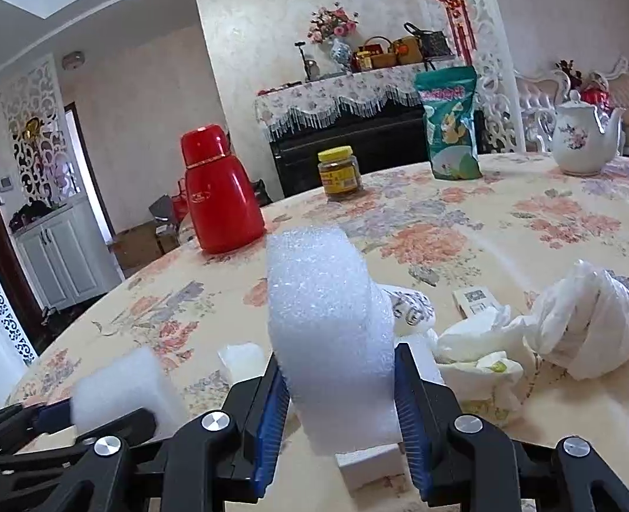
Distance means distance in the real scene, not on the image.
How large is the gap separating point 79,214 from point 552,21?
4944 mm

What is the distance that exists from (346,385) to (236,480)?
50 millimetres

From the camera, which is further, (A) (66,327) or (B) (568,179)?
(A) (66,327)

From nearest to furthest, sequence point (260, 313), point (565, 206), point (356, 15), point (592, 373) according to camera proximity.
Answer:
1. point (592, 373)
2. point (260, 313)
3. point (565, 206)
4. point (356, 15)

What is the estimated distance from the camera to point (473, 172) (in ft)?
2.252

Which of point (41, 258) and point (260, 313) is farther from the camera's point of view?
point (41, 258)

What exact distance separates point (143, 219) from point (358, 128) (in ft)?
9.324

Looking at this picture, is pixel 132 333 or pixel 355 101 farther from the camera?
pixel 355 101

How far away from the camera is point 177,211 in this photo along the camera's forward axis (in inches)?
150.89

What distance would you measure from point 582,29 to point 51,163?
18.550 ft

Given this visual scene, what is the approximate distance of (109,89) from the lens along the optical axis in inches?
133.20

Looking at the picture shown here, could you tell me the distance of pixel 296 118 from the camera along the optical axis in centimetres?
233.3

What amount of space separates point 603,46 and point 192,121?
15.901ft

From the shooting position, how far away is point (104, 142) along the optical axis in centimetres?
358.2

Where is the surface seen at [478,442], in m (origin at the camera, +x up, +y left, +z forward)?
(-0.039, -0.034, 0.063)

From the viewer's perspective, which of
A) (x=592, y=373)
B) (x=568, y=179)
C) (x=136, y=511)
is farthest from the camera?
(x=568, y=179)

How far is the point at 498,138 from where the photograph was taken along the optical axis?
7.474ft

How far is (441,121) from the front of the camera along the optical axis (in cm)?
69.1

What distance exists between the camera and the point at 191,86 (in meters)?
3.547

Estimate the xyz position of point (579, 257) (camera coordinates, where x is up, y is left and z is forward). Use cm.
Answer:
(0.1, -29.1, 32.2)

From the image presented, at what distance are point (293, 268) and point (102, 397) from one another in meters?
0.159

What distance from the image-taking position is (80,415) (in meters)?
0.170

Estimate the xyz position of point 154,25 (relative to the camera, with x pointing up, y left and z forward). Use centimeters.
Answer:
(235.0, 168.0, 290.2)
